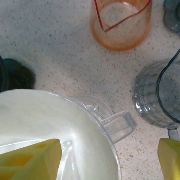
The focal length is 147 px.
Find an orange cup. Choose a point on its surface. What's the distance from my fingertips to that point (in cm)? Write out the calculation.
Where the fingertips would meet: pixel (109, 145), depth ≈ 9.3 cm
Orange cup: pixel (119, 26), depth ≈ 26.3 cm
Ahead = object depth - fingertip depth = 26.3 - 9.3 = 17.0 cm
Right of the fingertips ≈ 2.2 cm
Down from the fingertips ≈ -15.1 cm
Distance = √(ahead² + right² + down²) = √(17.0² + 2.2² + (-15.1)²) = 22.8 cm
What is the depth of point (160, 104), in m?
0.159
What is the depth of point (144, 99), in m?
0.204
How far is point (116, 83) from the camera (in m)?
0.258
